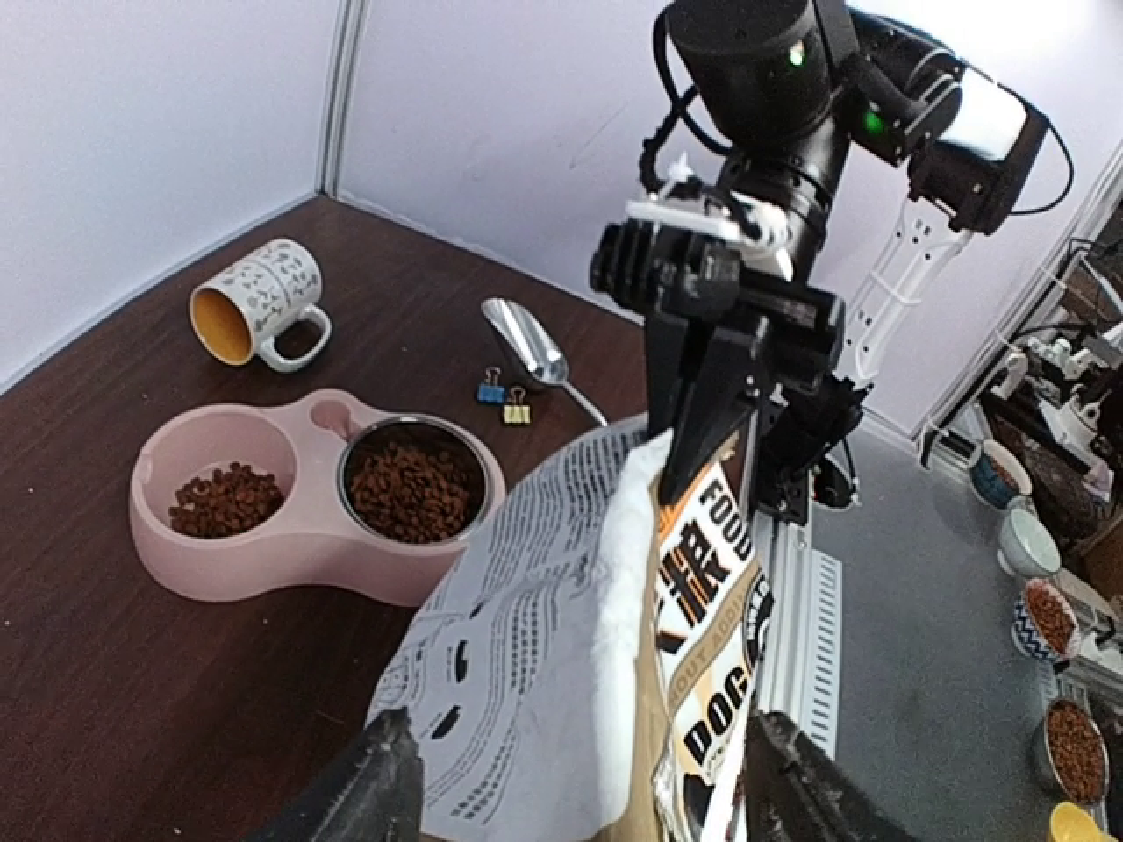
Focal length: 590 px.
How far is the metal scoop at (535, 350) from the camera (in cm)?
62.2
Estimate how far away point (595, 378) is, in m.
0.671
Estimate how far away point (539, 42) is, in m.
0.644
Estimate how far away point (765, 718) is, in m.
0.087
